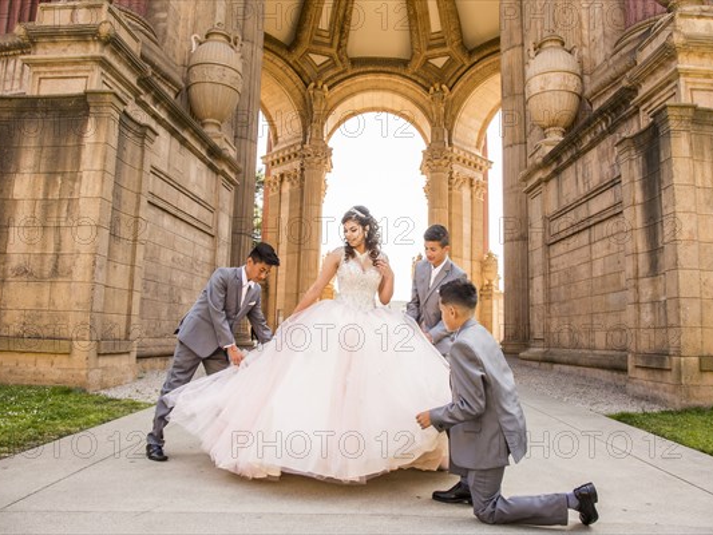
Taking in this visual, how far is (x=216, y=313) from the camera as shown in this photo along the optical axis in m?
4.34

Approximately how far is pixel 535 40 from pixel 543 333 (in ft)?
26.8

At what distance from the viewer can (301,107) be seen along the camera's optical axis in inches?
1252

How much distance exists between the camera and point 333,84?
107 ft

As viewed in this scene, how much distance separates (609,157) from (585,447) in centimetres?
681

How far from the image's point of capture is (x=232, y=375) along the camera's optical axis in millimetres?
4155

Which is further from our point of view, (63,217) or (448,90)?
(448,90)

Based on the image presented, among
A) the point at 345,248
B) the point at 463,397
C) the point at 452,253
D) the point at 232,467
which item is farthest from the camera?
the point at 452,253

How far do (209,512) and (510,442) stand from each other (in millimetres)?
1646

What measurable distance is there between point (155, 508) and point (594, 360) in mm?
8862

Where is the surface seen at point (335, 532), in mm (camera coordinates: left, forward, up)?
(104, 2689, -1293)

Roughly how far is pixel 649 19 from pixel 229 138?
33.1 ft

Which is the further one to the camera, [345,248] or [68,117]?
[68,117]

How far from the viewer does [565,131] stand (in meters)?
13.3

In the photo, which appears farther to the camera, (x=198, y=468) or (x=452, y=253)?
(x=452, y=253)

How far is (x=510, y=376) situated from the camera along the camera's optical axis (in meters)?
3.07

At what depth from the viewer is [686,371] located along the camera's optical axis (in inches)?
259

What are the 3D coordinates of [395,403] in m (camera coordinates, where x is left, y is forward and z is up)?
(-0.25, 3.51, -0.86)

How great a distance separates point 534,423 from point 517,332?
34.1 feet

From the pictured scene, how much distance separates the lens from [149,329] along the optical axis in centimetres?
992

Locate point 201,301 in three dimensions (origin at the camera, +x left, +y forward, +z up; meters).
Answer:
(1.25, 4.46, -0.27)

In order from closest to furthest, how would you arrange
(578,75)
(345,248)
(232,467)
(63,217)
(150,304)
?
(232,467)
(345,248)
(63,217)
(150,304)
(578,75)

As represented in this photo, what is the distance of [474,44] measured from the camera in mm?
31521
